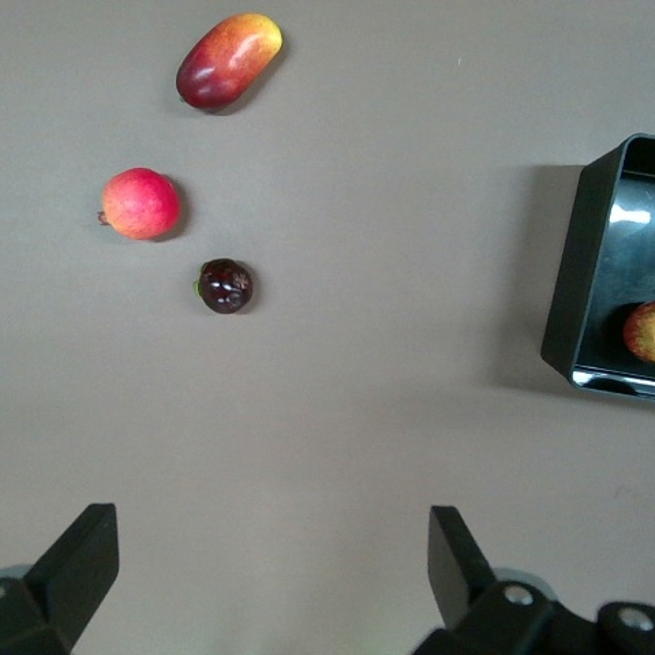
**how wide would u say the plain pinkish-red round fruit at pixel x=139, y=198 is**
7.8 centimetres.

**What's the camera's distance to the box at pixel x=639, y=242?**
58.7 centimetres.

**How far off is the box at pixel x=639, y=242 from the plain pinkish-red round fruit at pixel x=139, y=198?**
54.7 centimetres.

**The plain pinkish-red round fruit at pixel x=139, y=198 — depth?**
54.2 centimetres.

